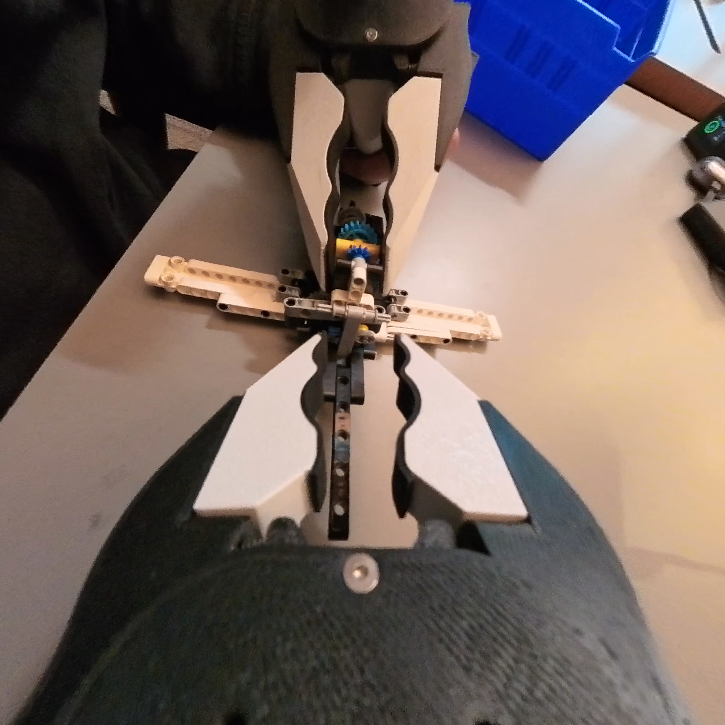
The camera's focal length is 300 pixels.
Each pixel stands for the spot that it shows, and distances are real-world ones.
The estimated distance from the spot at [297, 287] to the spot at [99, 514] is 15 cm.
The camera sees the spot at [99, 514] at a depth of 14 cm.
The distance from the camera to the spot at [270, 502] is 6 cm.
